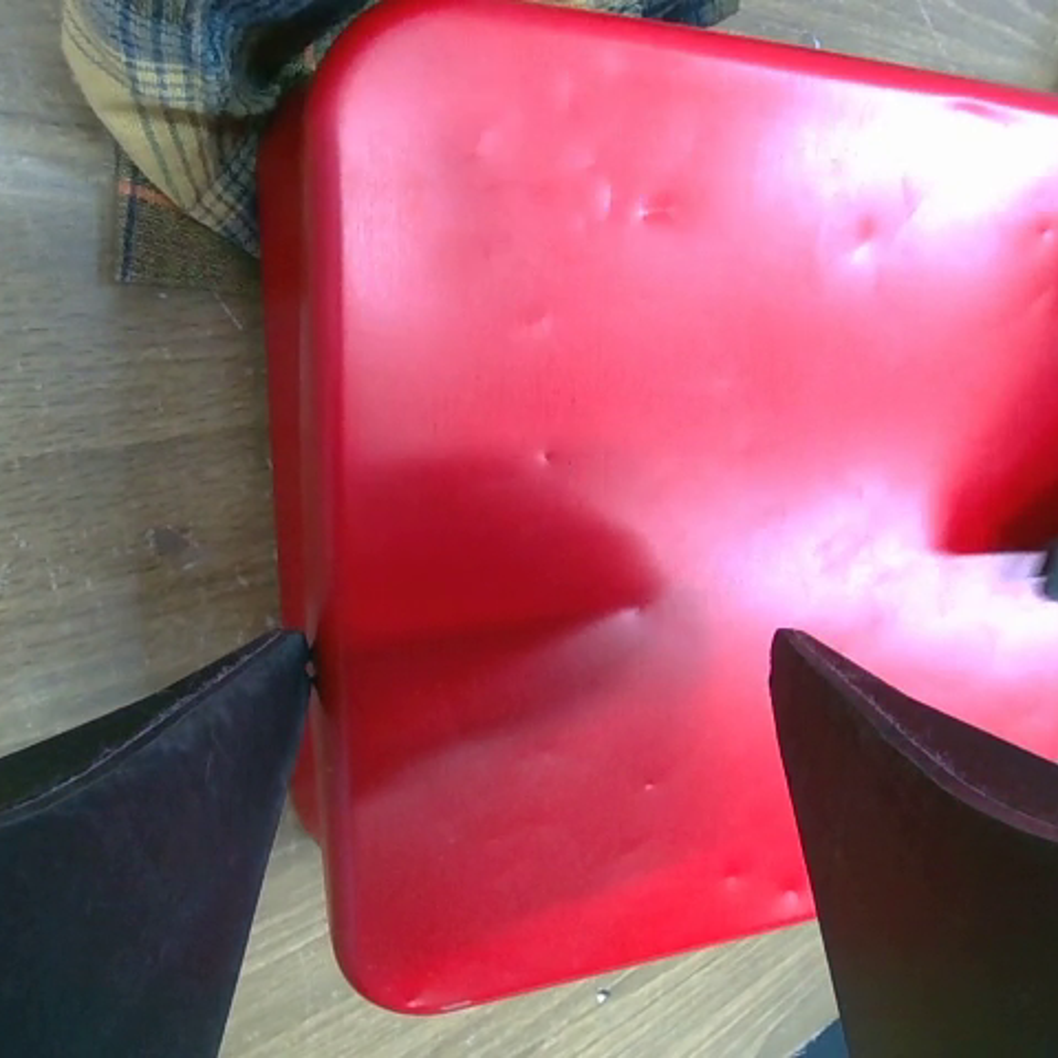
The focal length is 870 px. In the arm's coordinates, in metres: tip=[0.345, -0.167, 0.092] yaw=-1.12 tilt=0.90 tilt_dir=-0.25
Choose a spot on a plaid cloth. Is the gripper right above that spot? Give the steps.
Plaid cloth: pixel (184, 78)
Where the gripper would land: (529, 644)
Error right in the image ≈ -0.039 m
Error up in the image ≈ 0.092 m
Image right, in the arm's axes = (cos(yaw), sin(yaw)) = (cos(-1.12), sin(-1.12)) = (0.436, -0.900)
Image up, in the arm's axes = (-sin(yaw), cos(yaw)) = (0.900, 0.436)
Move = error right × image right + error up × image up = -0.039 × (0.436, -0.900) + 0.092 × (0.900, 0.436) = (0.066, 0.075) m
Target = tip + move = (0.345, -0.167) + (0.066, 0.075) = (0.411, -0.092) m
Length of the move = √(0.066² + 0.075²) = 0.100 m
Lined up (within 0.02 m)? 0.100 ≥ 0.02, so no
